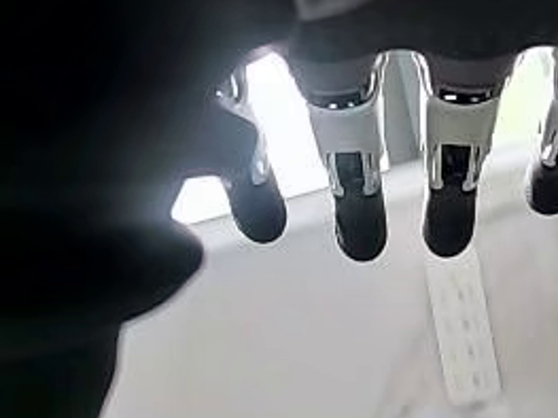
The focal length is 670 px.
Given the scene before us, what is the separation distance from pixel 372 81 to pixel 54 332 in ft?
0.291

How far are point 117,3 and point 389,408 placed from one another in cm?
89.3

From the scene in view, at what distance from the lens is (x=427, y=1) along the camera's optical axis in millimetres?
82

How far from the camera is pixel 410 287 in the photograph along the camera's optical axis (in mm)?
897

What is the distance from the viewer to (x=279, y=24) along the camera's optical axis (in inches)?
2.80

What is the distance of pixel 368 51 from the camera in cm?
9.7

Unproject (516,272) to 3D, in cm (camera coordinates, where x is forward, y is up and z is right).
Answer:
(84.9, -8.0, 31.1)

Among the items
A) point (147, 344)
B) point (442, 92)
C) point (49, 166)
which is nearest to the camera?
point (49, 166)

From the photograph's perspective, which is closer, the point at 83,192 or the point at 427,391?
the point at 83,192

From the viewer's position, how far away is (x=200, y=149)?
70 millimetres

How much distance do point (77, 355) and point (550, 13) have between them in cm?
6.5

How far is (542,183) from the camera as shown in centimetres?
18.3

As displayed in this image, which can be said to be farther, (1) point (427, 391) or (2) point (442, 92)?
(1) point (427, 391)

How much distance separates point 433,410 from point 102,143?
879 millimetres

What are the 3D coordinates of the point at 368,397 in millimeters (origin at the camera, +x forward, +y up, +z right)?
(898, -261, 119)

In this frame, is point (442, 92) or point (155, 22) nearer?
point (155, 22)

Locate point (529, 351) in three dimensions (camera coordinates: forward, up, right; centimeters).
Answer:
(82.9, -18.3, 32.7)

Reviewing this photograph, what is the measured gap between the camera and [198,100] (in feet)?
0.214

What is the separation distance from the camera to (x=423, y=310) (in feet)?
2.909

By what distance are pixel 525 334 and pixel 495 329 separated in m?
0.040

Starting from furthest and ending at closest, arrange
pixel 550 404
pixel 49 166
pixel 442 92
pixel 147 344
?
pixel 147 344 > pixel 550 404 > pixel 442 92 > pixel 49 166

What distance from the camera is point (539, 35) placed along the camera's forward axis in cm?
8.6

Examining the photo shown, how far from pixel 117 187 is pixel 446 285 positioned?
839mm
